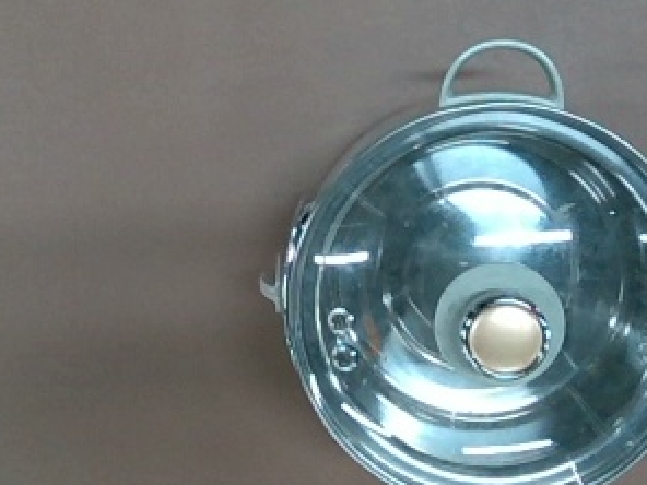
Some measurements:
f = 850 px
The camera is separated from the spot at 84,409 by 0.657 m.
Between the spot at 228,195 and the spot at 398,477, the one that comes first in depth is the spot at 398,477.
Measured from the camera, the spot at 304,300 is 0.512 m away.
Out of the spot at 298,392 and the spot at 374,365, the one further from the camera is the spot at 298,392.
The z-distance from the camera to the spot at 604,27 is 0.584 m.
